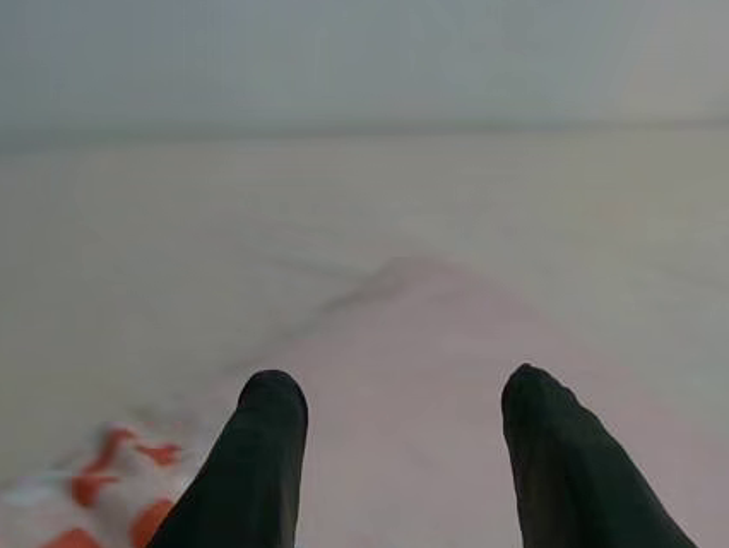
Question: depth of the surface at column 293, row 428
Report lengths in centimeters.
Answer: It's roughly 9 cm from the lens.

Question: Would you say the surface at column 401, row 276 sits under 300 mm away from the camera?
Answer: no

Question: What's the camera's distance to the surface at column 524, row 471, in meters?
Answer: Roughly 0.09 m.

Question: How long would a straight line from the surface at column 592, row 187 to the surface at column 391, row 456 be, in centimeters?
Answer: roughly 58 cm

